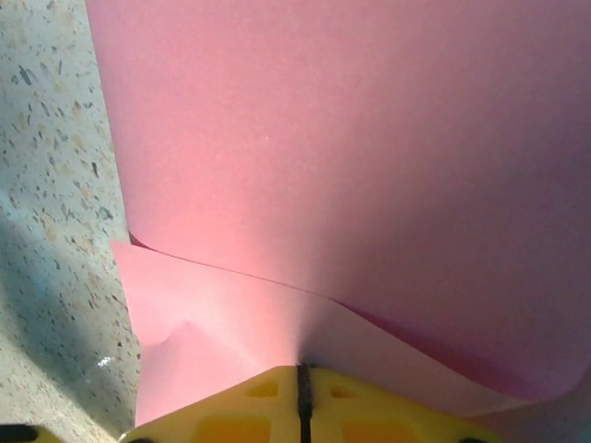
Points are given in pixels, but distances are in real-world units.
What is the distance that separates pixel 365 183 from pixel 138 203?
2.31 inches

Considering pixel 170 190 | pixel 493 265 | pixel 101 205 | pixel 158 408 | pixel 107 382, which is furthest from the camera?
pixel 107 382

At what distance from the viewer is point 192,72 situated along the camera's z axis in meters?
0.079

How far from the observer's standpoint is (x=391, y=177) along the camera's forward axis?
6.4 centimetres

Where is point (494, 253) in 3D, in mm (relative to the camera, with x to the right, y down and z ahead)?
(26, 4, 60)

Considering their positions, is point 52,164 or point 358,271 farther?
point 52,164

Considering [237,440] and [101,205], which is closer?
[237,440]

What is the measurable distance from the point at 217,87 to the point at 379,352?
0.053 metres

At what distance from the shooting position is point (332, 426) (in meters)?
0.067

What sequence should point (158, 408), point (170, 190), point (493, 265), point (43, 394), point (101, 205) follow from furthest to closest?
point (43, 394)
point (158, 408)
point (101, 205)
point (170, 190)
point (493, 265)

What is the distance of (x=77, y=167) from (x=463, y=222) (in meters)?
0.094

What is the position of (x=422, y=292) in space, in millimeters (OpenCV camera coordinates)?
(19, 11, 69)

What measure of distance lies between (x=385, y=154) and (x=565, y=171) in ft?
0.073

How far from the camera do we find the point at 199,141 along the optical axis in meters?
0.084

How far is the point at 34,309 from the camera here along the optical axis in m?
0.176

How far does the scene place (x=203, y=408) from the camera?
2.86 inches

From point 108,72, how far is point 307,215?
0.052 meters

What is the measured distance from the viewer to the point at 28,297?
0.570 ft

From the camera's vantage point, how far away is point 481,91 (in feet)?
0.175

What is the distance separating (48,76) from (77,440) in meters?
0.178

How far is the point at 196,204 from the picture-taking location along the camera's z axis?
0.092 metres

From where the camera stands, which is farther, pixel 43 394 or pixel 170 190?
pixel 43 394

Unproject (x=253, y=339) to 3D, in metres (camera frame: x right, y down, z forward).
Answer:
(-0.009, 0.025, 0.097)
